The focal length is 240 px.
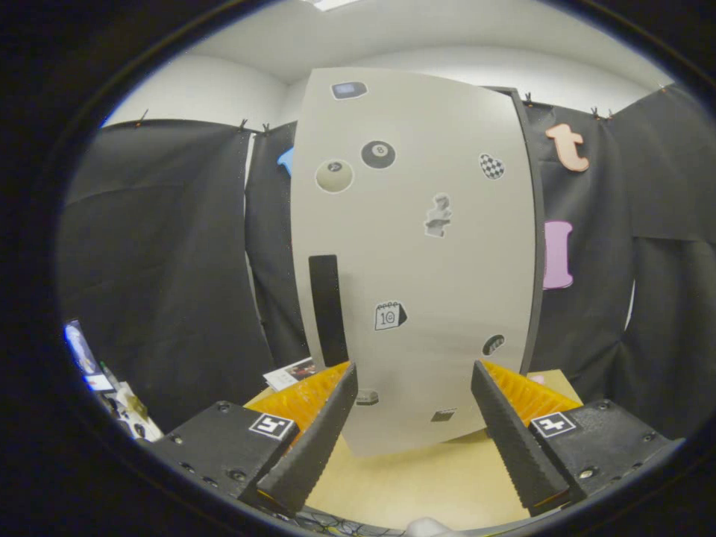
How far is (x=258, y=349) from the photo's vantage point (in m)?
1.096

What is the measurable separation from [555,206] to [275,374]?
127.7 cm

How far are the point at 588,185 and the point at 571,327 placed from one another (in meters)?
0.739

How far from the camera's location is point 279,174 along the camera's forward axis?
108.3cm

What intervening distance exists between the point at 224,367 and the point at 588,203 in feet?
6.107

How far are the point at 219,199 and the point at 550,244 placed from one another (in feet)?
4.924

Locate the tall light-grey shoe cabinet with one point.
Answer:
[438, 283]

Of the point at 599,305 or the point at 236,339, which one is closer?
the point at 599,305

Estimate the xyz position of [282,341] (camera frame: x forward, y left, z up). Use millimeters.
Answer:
(1141, 404, -421)

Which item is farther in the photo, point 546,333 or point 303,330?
point 303,330

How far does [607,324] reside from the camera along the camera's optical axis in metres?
0.607

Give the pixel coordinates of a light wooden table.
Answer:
[409, 477]

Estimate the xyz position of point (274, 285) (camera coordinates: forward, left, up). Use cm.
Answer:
(110.3, 40.6, -8.8)

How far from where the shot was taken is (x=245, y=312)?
1.078 metres

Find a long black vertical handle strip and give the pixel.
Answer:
(327, 309)

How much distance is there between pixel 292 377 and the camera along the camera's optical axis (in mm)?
704

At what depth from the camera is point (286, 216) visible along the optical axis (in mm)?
1071

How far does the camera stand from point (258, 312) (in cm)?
115.6

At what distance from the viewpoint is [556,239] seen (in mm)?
701

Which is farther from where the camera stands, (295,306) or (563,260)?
(295,306)
